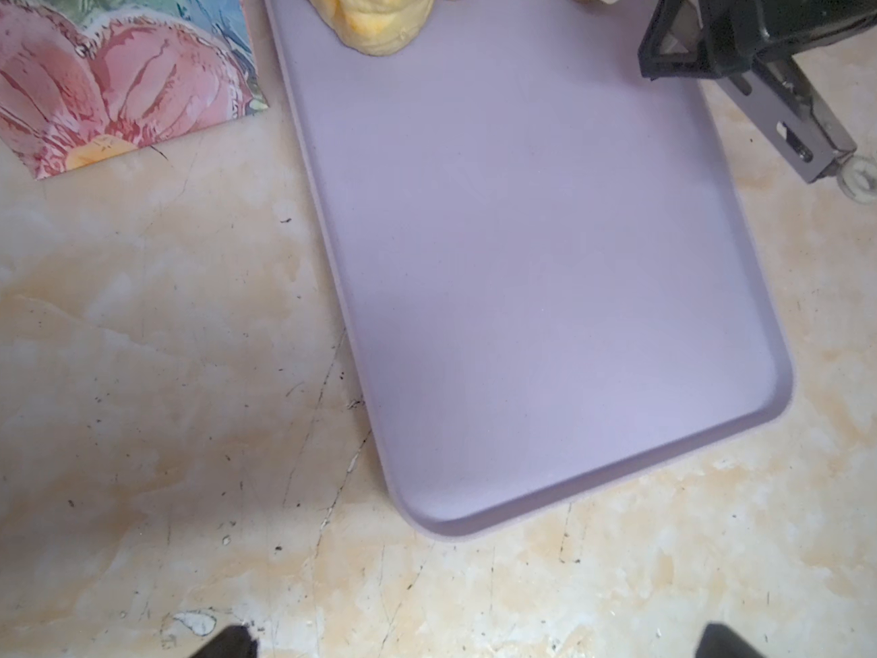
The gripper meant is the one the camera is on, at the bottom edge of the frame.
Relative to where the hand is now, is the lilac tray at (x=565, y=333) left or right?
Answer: Right.
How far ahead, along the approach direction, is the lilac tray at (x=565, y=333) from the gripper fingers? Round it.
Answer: 0.19 metres.
